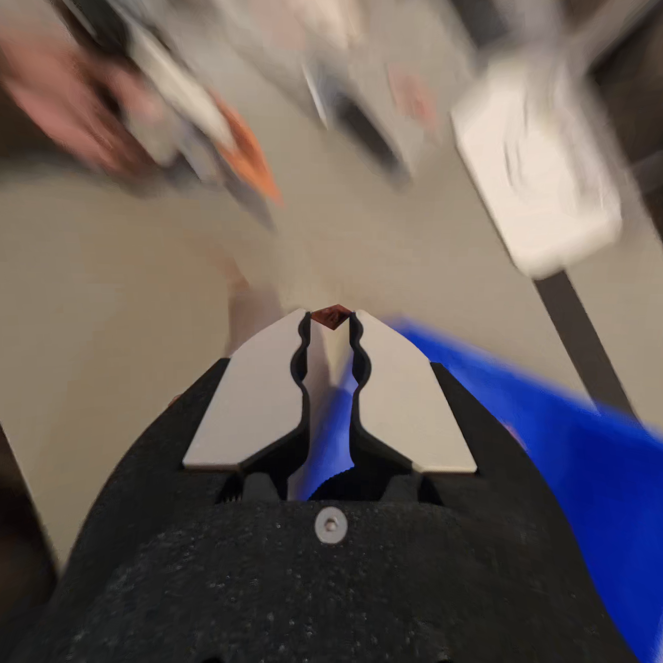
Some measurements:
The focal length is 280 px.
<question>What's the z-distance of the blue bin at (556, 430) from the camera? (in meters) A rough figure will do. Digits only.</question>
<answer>0.32</answer>
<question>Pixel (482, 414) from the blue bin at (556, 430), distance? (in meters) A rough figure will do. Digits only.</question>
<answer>0.34</answer>
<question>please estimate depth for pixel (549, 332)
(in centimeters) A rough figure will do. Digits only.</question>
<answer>33</answer>
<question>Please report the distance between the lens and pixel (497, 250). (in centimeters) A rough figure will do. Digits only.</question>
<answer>34</answer>
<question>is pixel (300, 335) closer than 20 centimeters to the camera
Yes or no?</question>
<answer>yes</answer>
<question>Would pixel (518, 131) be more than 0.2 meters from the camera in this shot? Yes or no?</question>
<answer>yes</answer>
